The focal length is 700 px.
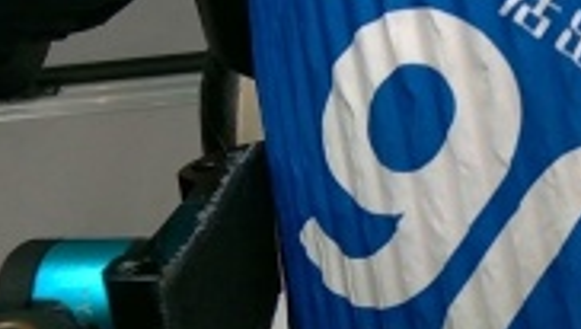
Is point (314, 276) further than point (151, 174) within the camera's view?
No

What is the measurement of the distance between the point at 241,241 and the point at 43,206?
1.472 metres

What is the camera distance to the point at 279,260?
10.9 centimetres

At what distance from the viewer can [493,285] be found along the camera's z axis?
3.01 inches

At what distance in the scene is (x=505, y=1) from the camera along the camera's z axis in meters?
0.075

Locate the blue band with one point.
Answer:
[499,164]

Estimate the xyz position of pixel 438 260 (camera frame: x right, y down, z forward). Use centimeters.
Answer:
(1.7, 1.1, 7.8)

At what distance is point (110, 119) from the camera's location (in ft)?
5.443

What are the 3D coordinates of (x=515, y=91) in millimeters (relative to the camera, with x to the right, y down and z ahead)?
(25, -8, 75)

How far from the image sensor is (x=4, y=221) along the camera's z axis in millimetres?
1473

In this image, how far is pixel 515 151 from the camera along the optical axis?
0.075m

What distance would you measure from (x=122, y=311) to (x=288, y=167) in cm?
2.7

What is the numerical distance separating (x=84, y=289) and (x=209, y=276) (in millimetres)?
14

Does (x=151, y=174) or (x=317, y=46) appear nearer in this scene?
(x=317, y=46)

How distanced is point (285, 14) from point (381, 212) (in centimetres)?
2.7

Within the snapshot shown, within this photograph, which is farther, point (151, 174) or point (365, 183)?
point (151, 174)

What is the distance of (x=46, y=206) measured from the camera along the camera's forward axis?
1488mm

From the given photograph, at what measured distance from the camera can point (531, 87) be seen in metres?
0.075
